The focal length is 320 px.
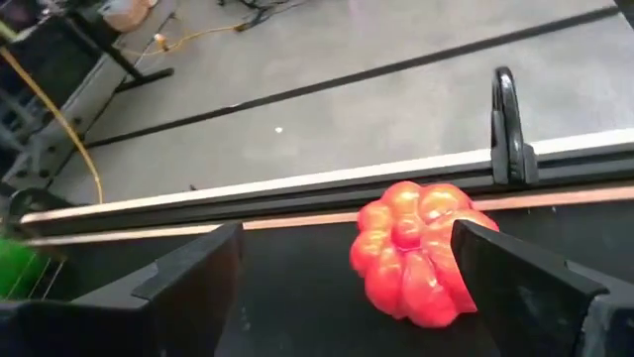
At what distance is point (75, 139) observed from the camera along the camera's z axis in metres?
2.69

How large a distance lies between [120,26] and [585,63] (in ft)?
14.75

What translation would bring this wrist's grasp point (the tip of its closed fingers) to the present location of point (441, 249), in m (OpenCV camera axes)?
(0.048, 0.016, 0.050)

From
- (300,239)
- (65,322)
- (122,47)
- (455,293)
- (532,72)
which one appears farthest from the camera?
(122,47)

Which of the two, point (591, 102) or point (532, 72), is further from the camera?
point (532, 72)

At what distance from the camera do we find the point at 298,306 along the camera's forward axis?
0.23 metres

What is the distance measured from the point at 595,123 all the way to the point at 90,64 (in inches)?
170.54

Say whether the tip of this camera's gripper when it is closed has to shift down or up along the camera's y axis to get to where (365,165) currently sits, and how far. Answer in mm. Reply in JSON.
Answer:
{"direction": "up", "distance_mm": 79}

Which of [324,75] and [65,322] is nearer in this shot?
[65,322]

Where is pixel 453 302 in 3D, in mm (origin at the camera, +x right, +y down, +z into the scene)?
(64, 61, 157)

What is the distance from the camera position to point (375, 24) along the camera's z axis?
1.99 m

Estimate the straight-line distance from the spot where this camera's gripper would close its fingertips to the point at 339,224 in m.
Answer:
0.15

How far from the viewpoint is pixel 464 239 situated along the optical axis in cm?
9.9

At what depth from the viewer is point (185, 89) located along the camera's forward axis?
2519 millimetres

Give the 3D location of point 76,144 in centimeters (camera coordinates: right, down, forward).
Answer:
(-211.4, -30.0, 272.7)

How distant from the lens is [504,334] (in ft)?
0.27

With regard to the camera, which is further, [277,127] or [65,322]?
[277,127]

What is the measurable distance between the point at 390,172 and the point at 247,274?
0.14 meters

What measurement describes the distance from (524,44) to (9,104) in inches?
132.60

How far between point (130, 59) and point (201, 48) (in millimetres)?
1097

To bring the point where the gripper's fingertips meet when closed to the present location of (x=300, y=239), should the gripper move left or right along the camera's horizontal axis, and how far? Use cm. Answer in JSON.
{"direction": "left", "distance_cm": 2.9}

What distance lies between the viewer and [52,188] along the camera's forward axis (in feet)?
8.09

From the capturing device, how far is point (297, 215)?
0.911ft

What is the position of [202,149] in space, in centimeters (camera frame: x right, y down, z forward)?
(-73.1, -18.2, 194.6)

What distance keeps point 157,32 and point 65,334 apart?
430.3 cm

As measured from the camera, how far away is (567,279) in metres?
0.07

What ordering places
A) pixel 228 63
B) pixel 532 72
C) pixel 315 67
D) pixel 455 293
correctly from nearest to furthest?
pixel 455 293 → pixel 532 72 → pixel 315 67 → pixel 228 63
